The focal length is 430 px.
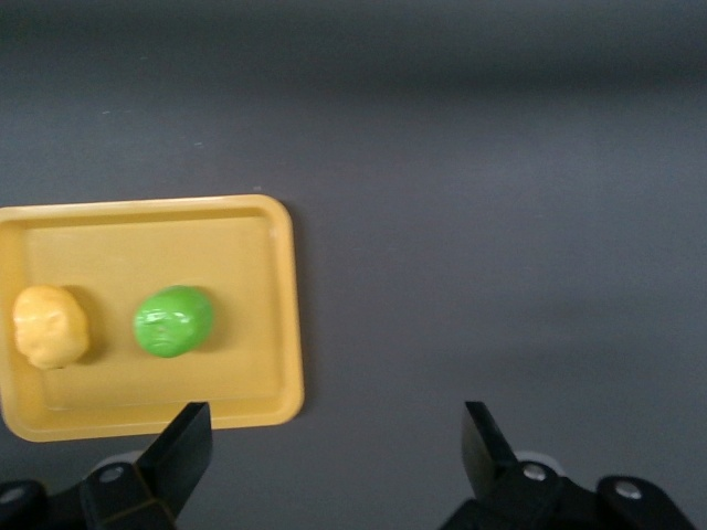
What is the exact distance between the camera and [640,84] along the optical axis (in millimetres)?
504

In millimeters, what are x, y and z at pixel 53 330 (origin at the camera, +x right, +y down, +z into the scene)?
(-311, 66, 435)

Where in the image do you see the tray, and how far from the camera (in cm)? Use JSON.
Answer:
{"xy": [254, 254], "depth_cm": 49.4}

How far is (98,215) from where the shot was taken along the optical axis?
1.498ft

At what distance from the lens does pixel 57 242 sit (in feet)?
1.563

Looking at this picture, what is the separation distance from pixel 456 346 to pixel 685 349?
12.00 inches

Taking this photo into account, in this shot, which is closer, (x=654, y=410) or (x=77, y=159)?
(x=77, y=159)

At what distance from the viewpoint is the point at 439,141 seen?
0.494 m

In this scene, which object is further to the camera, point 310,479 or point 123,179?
point 310,479

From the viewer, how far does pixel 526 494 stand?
0.096 m

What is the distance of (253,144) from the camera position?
18.89 inches

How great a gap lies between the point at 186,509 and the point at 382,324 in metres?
0.335

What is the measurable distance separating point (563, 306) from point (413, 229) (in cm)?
21.4

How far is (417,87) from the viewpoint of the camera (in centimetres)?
48.5

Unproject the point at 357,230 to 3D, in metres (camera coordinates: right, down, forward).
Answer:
(0.001, -0.043, 0.500)

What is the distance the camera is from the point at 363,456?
53.3 cm

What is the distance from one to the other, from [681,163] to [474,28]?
304 millimetres
